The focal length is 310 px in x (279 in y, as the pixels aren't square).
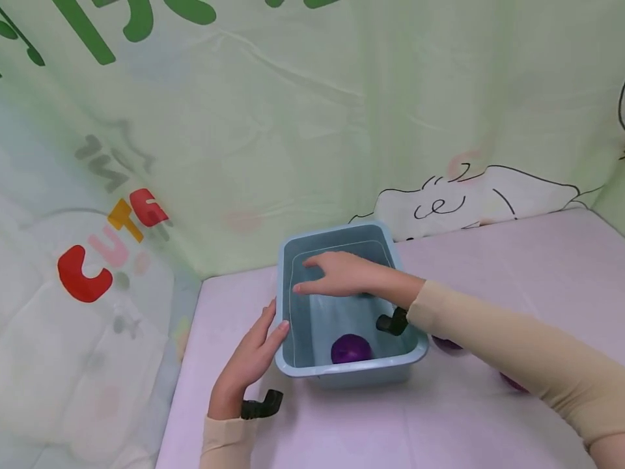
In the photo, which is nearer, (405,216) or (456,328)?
(456,328)

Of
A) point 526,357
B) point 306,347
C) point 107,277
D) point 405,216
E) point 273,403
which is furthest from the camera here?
point 405,216

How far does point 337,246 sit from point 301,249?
80mm

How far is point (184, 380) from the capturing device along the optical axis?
0.662m

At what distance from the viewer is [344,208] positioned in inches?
27.93

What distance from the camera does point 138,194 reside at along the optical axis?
65.4 cm

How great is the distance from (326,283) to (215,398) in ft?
0.816

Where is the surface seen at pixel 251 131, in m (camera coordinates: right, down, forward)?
(-0.104, -0.196, 0.536)

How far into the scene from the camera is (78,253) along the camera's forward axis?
0.505 m

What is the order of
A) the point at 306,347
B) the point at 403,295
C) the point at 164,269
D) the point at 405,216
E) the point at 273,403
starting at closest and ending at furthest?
the point at 403,295, the point at 273,403, the point at 306,347, the point at 164,269, the point at 405,216

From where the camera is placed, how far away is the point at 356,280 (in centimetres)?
43.2

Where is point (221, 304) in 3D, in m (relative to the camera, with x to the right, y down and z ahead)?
(-0.232, 0.197, 0.790)

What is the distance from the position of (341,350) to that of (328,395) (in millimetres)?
99

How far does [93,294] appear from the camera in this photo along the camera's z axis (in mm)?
514

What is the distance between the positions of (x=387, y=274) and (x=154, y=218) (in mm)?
544

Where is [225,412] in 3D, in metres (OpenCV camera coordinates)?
(-0.126, 0.284, 0.446)

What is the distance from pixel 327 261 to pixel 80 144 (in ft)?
1.599

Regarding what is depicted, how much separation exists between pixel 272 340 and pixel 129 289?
317mm

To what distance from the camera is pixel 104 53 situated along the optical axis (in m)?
0.419

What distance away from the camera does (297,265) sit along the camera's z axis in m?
0.658

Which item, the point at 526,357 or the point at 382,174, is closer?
the point at 526,357

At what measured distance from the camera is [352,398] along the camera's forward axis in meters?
0.566

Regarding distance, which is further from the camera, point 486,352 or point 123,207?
point 123,207
